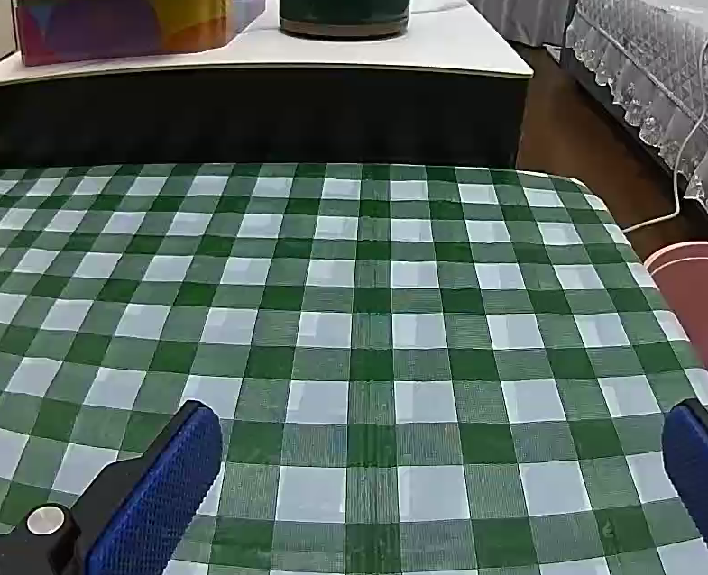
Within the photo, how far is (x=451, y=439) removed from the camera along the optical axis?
0.28 meters

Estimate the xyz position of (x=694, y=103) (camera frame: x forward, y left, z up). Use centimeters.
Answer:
(92.0, -67.8, 37.0)

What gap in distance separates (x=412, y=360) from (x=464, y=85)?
10.66 inches

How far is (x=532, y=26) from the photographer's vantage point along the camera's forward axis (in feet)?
6.90

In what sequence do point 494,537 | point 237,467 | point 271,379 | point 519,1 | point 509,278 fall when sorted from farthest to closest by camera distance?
point 519,1, point 509,278, point 271,379, point 237,467, point 494,537

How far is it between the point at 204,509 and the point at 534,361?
0.666 feet

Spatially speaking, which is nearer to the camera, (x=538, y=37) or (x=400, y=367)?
(x=400, y=367)

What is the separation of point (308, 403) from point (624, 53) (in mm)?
1357

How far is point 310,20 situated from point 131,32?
0.594 feet

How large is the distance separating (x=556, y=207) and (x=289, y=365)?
10.96 inches

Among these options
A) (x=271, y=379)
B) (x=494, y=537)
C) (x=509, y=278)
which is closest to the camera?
(x=494, y=537)

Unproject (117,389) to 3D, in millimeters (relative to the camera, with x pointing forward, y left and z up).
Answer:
(299, 138, -60)

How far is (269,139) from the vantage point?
49.8 centimetres

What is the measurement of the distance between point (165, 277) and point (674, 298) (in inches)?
18.40

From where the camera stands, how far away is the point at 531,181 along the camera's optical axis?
0.49m

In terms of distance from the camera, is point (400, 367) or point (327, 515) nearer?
point (327, 515)

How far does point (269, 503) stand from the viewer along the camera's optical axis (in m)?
0.25

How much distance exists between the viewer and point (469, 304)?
359 millimetres

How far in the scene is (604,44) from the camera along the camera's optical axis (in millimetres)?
1346

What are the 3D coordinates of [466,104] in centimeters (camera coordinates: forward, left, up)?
(47.4, -9.9, 16.5)

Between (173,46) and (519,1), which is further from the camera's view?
(519,1)

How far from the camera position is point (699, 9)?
3.439 ft

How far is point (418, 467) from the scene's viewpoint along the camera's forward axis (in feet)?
0.86
